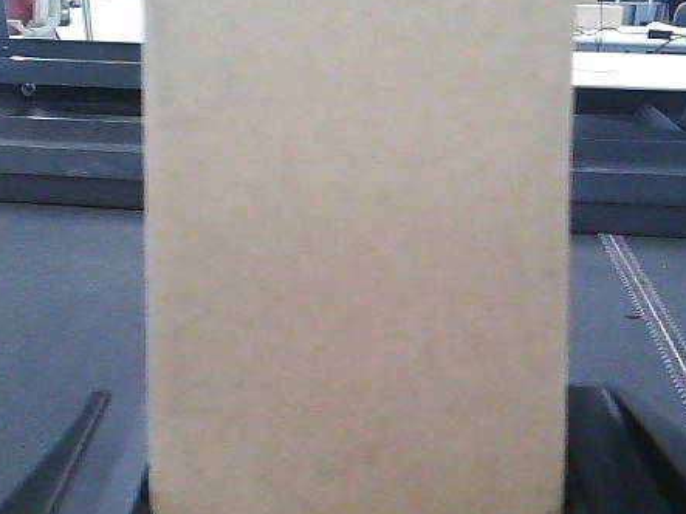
Input: Which of the spot at pixel [648, 325] and the spot at pixel [567, 477] is the camera farther from?
Output: The spot at pixel [648, 325]
Input: Is the spot at pixel [65, 197] at less than 0.5m from the camera? Answer yes or no.
Output: No
Input: So how far away from us is the spot at pixel [644, 463] in this picture, in metres?
Output: 0.089m
Input: Tell me if the spot at pixel [451, 58] is beyond 0.04m from the camera. Answer yes or no.
Output: Yes
